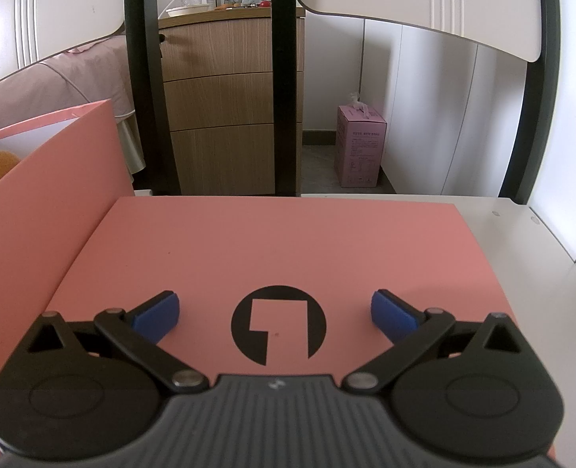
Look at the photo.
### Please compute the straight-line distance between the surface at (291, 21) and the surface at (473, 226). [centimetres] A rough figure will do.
approximately 26 cm

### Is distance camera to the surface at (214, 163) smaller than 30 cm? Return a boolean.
false

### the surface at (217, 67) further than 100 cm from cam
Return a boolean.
false

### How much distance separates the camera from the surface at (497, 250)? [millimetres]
approximately 239 mm

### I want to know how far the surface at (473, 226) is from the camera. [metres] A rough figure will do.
approximately 0.27 m

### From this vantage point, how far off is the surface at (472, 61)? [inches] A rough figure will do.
approximately 15 in

